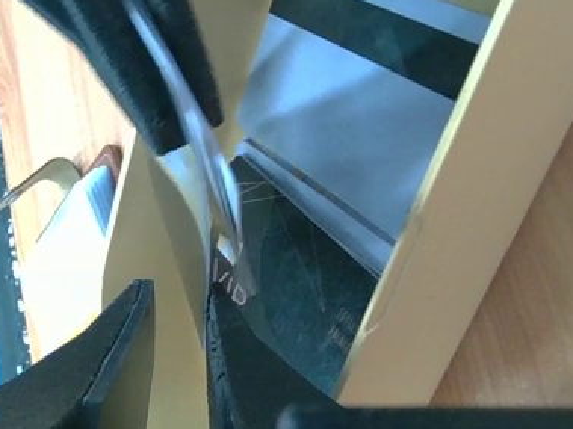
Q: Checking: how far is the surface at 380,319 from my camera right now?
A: Approximately 5.0 inches.
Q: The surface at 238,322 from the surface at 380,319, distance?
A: Approximately 1.1 inches.
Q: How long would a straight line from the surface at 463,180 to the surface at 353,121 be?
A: Approximately 2.2 inches.
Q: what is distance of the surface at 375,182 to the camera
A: Approximately 6.5 inches.
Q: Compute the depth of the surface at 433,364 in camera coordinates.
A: Approximately 6.0 inches.
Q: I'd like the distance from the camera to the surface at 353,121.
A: Approximately 6.7 inches.
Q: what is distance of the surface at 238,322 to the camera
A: Approximately 4.5 inches.
